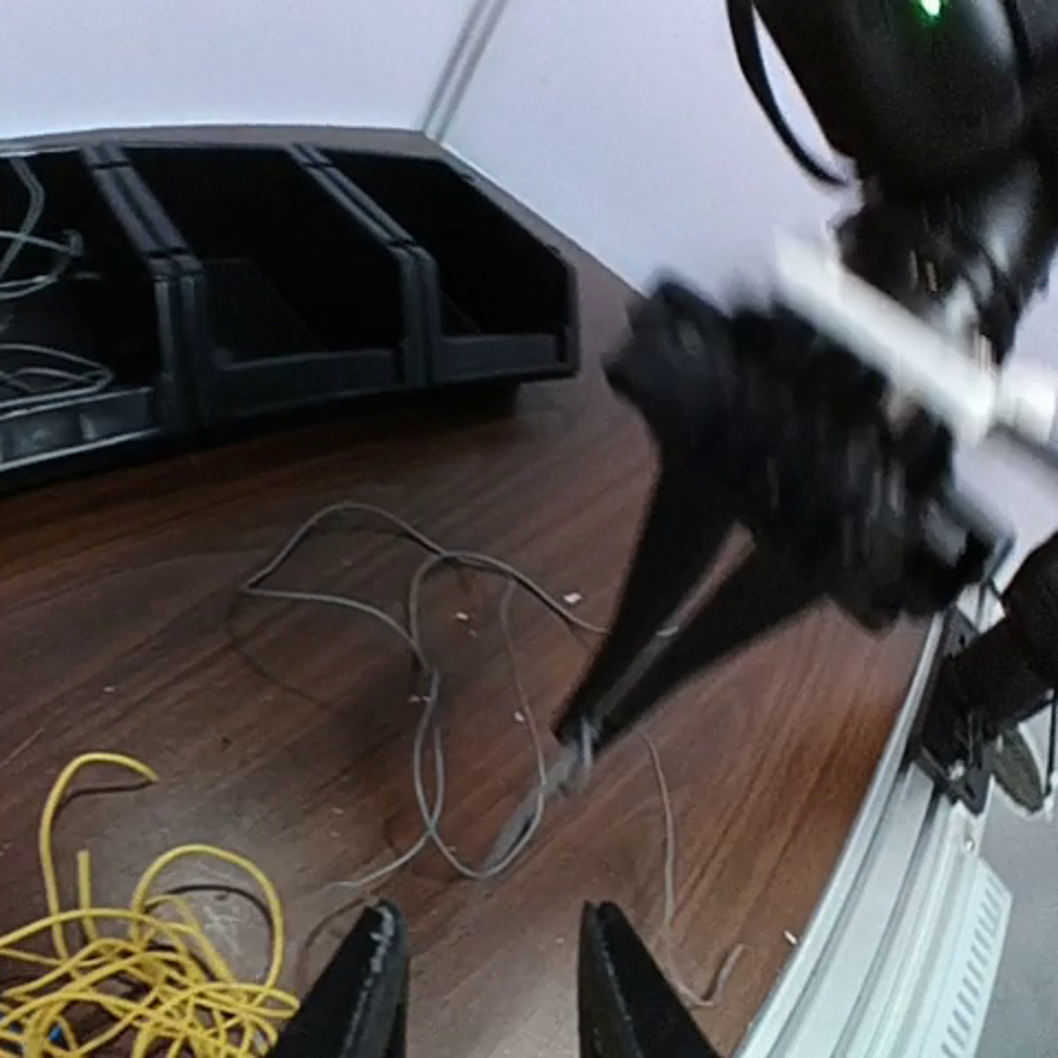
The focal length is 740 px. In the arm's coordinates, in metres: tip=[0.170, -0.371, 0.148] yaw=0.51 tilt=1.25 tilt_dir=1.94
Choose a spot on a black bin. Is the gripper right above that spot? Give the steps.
Black bin: at (18, 309)
Going straight down, the gripper lands at: (305, 1036)
Offset right in the image ~ -0.213 m
Offset up in the image ~ 0.277 m
Image right, in the arm's axes = (cos(yaw), sin(yaw)) = (cos(0.51), sin(0.51)) = (0.873, 0.488)
Image up, in the arm's axes = (-sin(yaw), cos(yaw)) = (-0.488, 0.873)
Move = offset right * image right + offset up * image up = -0.213 * (0.873, 0.488) + 0.277 * (-0.488, 0.873) = (-0.321, 0.138) m
Goal = tip + move = (0.170, -0.371) + (-0.321, 0.138) = (-0.151, -0.233) m
Length of the move = sqrt((-0.321)**2 + 0.138**2) = 0.349 m
Lined up (within 0.02 m)? 0.349 >= 0.02, so no
